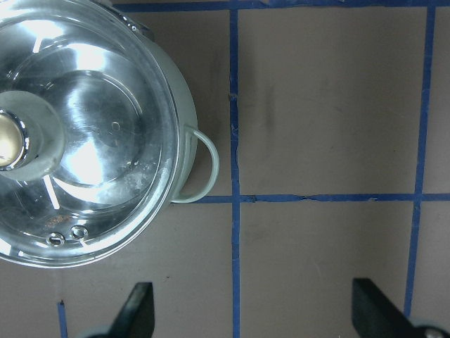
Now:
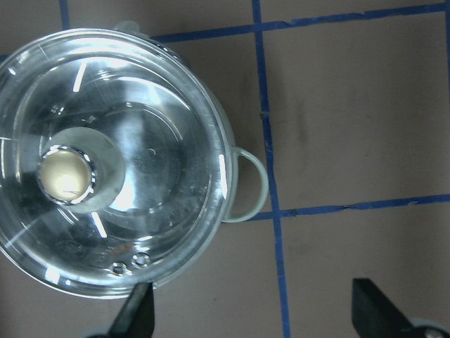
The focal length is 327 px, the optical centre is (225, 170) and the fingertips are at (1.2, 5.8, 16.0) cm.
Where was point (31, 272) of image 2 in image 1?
out of view
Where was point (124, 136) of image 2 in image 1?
[83, 105]
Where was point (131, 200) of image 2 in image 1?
[85, 170]
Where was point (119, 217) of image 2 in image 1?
[71, 187]
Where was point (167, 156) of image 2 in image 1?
[127, 130]
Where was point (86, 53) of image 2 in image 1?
[38, 15]
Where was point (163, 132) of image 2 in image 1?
[124, 104]
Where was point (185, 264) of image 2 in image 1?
[127, 240]
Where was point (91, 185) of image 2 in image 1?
[24, 152]
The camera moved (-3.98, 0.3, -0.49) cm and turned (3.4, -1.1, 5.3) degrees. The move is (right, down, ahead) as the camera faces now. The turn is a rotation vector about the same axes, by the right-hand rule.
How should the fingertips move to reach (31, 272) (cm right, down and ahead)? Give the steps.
In image 1: out of view, so can't triangulate
Estimated depth ≈ 29.9 cm
Right of the camera ≈ -17.9 cm
Down from the camera ≈ 9.4 cm
From the fingertips = (right, down, depth) − fingertips = (-17.9, 9.4, 29.9) − (1.2, 5.8, 16.0) = (-19.1, 3.6, 13.9) cm
Between the fingers? no
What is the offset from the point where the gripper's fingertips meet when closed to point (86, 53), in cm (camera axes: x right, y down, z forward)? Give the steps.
In image 1: (38, 15)
Lens distortion: small
Corrected for the turn = (38, 15) rotated by (-3.4, 1.1, -5.3) degrees = (38, 56)
Parallax in x = 38 − 86 = -48 px
Pixels from centre = 38 − 225 = -187 px
Depth = (focal length × move right − pixels from centre × move ahead) / parallax = (327 × (-3.98) − (-187) × (-0.49)) / (-48) = (-1301.46 − 91.63) / (-48) = -1393.09 / (-48) = 29.0 cm
Right of the camera = (x − centre x) × depth / focal length = (86 − 225) × 29.0 / 327 = -12.3 cm
Down from the camera = (y − centre y) × depth / focal length = (53 − 170) × 29.0 / 327 = -10.4 cm
From the fingertips = (right, down, depth) − fingertips = (-12.3, -10.4, 29.0) − (1.2, 5.8, 16.0) = (-13.5, -16.2, 13.0) cm
Between the fingers? no
